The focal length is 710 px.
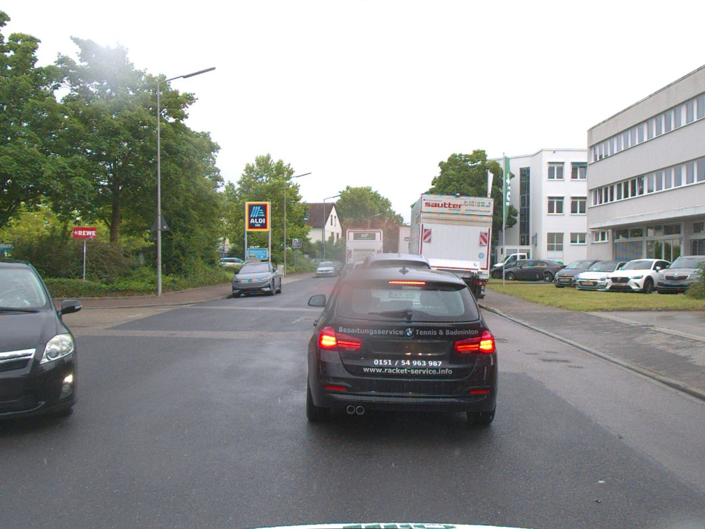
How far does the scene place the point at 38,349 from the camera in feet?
21.5

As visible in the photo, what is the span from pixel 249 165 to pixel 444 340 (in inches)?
2703

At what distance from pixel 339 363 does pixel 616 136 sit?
56.3 m

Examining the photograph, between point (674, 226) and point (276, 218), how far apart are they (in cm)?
3781

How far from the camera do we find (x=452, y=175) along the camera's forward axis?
78.9 m

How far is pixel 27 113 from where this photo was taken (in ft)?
85.9

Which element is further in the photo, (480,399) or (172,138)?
(172,138)

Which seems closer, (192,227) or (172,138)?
(172,138)

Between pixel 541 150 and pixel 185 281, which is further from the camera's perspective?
pixel 541 150

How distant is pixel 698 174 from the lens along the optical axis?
4349cm

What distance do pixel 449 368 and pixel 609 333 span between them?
1115cm

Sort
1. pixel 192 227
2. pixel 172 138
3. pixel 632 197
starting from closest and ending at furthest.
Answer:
pixel 172 138, pixel 192 227, pixel 632 197

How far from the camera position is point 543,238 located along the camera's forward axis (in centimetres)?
7680

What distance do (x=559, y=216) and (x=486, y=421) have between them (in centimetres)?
7428

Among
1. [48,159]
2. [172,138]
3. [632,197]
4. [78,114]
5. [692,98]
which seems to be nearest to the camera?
[48,159]

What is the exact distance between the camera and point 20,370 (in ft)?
20.5

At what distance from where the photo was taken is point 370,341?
235 inches

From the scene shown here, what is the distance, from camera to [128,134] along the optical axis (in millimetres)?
28741

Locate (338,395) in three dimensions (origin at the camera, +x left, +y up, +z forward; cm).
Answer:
(11, -104, 594)

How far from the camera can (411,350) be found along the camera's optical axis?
6040 millimetres

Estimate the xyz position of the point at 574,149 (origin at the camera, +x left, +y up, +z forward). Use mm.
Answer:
(-24005, 11880, 76614)

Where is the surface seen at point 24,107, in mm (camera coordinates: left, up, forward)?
(12677, 5787, 27662)

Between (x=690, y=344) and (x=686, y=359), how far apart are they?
68.6 inches
